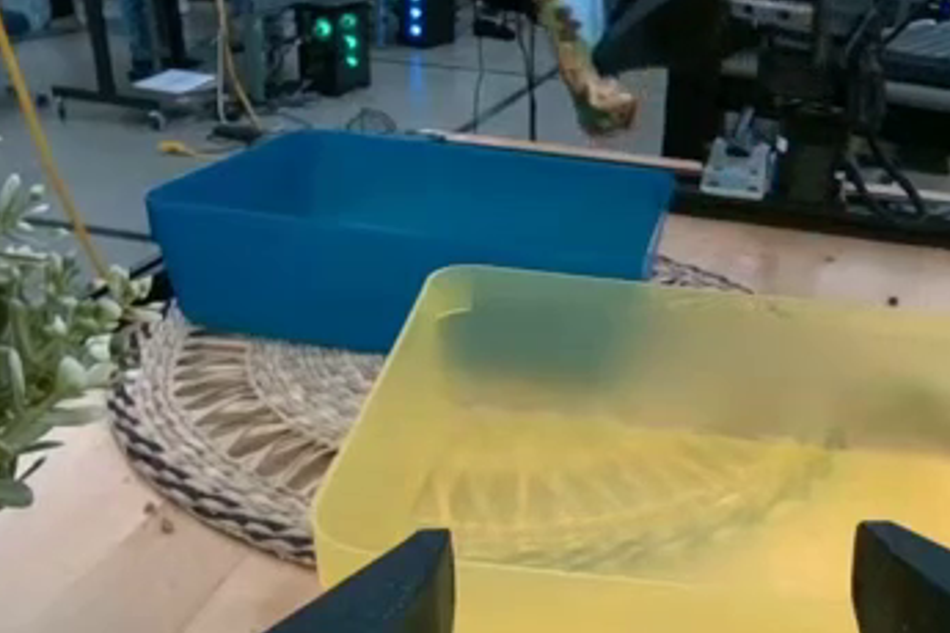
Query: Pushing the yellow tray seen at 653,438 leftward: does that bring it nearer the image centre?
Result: yes
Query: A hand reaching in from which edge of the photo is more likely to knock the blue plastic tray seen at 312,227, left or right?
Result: left
